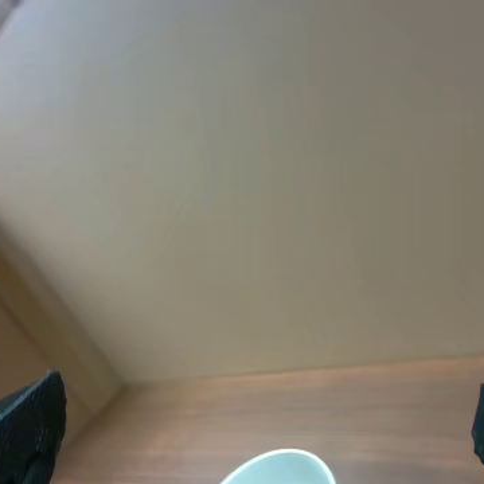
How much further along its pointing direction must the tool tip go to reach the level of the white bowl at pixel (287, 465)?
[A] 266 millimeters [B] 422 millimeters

A

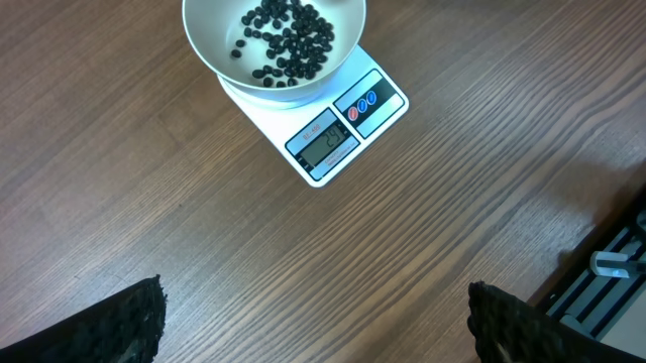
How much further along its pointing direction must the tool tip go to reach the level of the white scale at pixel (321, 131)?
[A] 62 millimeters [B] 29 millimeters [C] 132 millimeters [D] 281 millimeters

D

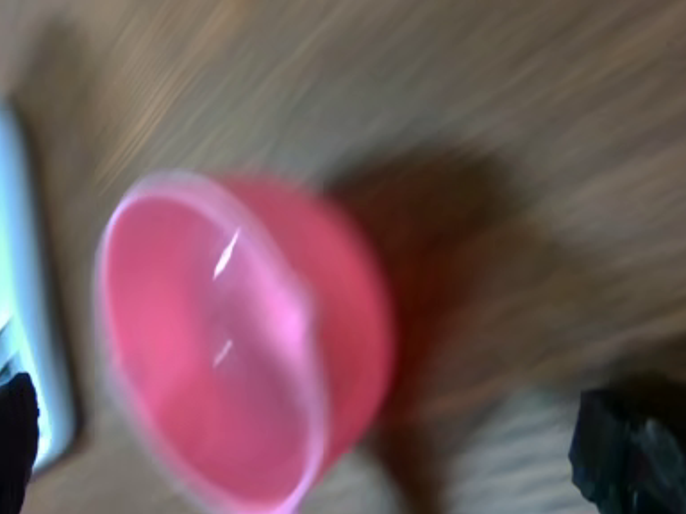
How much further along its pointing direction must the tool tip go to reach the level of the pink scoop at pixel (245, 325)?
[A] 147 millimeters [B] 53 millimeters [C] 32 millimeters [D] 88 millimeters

B

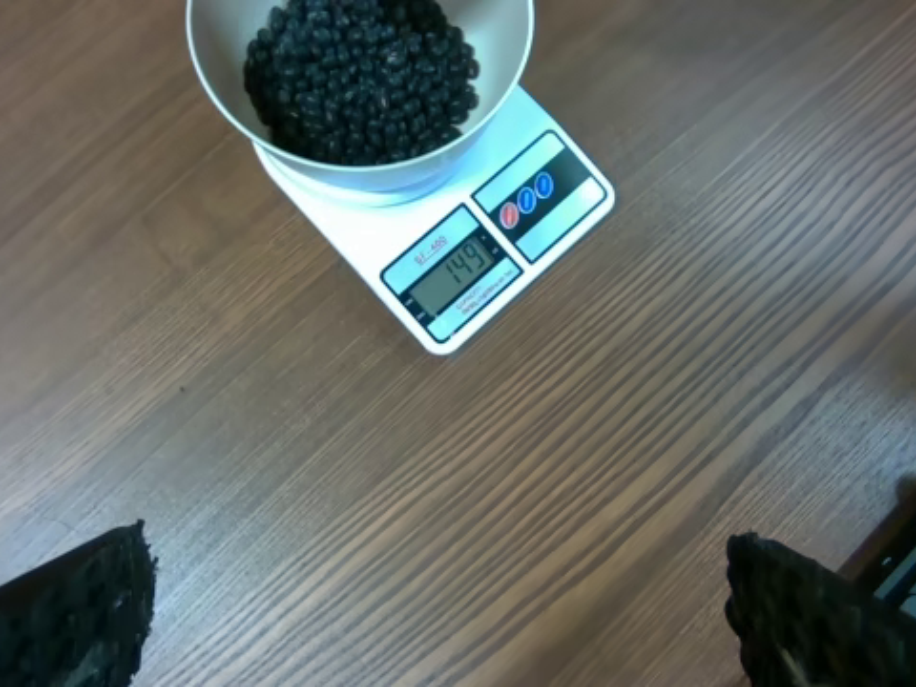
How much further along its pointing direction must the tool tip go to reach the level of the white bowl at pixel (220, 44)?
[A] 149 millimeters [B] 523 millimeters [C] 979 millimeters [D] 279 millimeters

D

